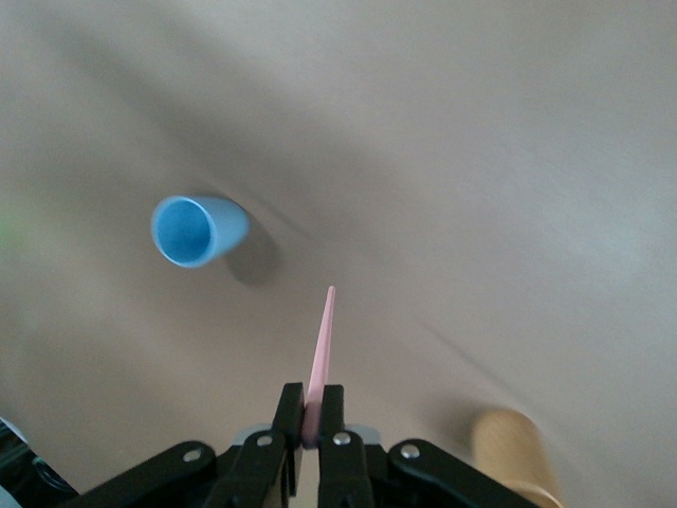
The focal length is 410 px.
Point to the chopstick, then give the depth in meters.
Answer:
(323, 349), 0.205 meters

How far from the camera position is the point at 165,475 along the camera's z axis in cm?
10.0

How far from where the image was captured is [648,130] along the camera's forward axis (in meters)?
0.402

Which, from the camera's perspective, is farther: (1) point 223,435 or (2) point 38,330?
(2) point 38,330

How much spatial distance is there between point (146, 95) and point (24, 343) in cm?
48.2

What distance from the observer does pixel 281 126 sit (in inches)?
19.71

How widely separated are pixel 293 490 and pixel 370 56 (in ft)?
1.467

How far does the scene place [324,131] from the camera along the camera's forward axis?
0.489 m

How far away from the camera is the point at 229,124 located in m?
0.516

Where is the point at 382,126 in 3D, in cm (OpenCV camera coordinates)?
(4.7, -14.8, 47.0)

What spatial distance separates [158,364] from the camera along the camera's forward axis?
2.053 feet

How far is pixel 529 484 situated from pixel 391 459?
35.1 cm

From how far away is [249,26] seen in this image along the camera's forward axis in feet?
1.593

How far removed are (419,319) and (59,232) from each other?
54.9 centimetres

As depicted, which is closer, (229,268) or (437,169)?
(437,169)

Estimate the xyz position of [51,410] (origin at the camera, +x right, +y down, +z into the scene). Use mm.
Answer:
(-506, 270, 708)

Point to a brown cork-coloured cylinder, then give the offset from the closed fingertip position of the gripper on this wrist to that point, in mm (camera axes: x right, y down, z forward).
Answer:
(513, 456), offset (187, 146, 251)

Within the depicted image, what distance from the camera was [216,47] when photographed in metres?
0.500
